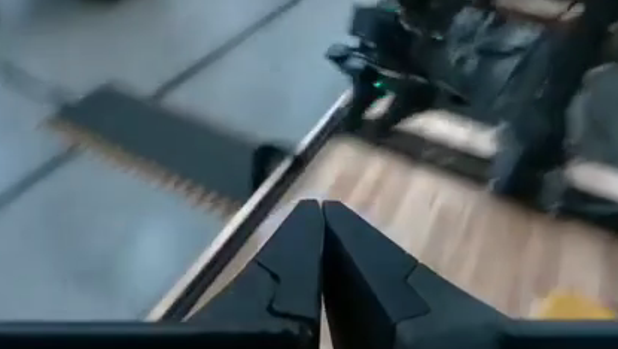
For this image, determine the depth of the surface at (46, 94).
Close to 2443 millimeters.
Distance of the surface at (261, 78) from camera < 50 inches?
No
